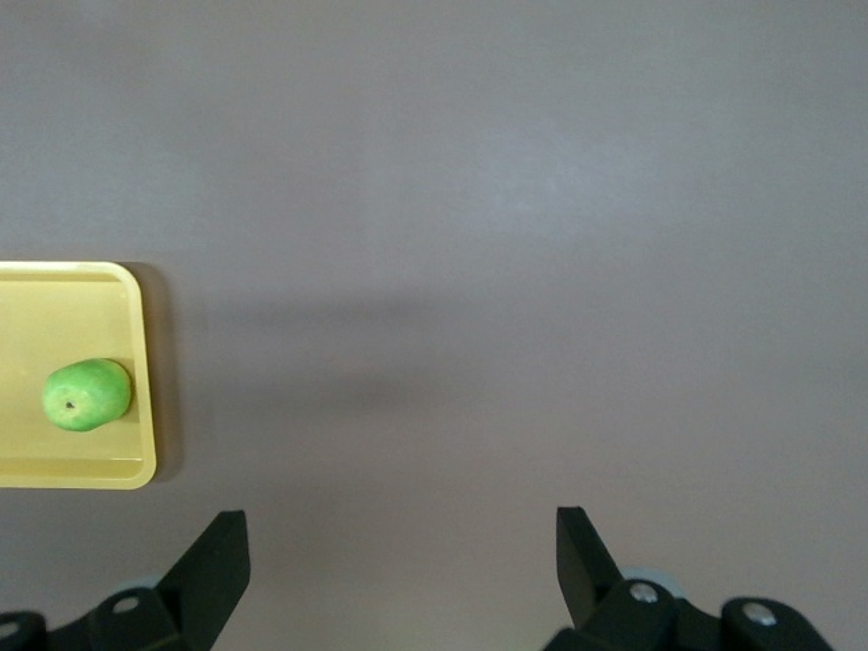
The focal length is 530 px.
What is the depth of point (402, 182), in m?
0.558
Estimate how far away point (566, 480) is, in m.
0.608
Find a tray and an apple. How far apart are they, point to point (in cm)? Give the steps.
Tray: at (54, 307), depth ≈ 59.7 cm
Apple: at (86, 395), depth ≈ 54.0 cm
Offset across the image ≈ 12.0 cm
Depth offset = 59.7 - 54.0 = 5.7 cm
Straight-line distance = sqrt(offset across the image^2 + depth offset^2) = sqrt(12.0^2 + 5.7^2) = 13.3 cm
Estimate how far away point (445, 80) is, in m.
0.538
